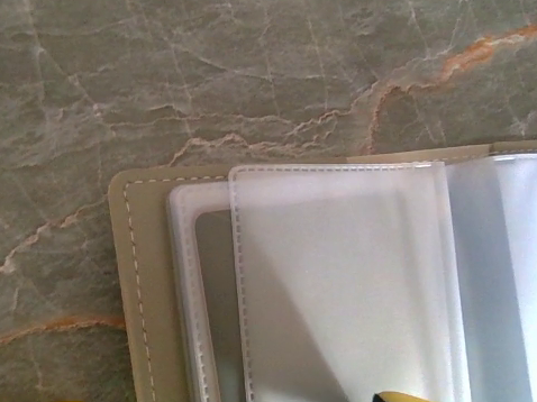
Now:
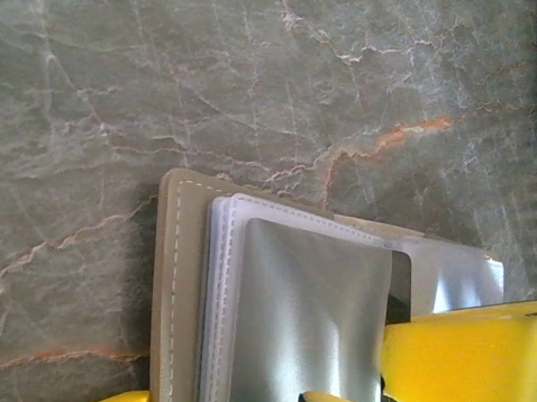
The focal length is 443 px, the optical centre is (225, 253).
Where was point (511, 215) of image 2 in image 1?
out of view
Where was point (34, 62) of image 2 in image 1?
[25, 58]
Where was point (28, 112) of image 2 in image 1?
[24, 106]
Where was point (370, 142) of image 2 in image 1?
[435, 68]
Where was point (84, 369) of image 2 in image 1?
[94, 338]
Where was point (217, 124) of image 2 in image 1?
[222, 82]
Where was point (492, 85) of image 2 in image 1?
out of view
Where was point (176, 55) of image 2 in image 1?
[170, 20]
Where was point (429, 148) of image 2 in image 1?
[536, 60]
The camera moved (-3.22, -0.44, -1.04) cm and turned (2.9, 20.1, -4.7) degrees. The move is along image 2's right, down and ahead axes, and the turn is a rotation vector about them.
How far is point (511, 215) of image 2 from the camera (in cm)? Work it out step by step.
In image 1: out of view, so can't triangulate
Depth by eye ≈ 20.5 cm
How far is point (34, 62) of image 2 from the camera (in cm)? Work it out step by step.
In image 1: (25, 58)
Lens distortion: small
Without the rotation = (25, 58) rotated by (-2.9, -20.1, 4.7) degrees = (-177, 11)
Parallax in x = -177 - 34 = -211 px
Pixels from centre = -177 - 225 = -402 px
Depth = (focal length · move right - pixels from centre · move ahead) / parallax = (443 · (-3.22) - (-402) · (-1.04)) / (-211) = (-1426.46 - 418.08) / (-211) = -1844.54 / (-211) = 8.7 cm
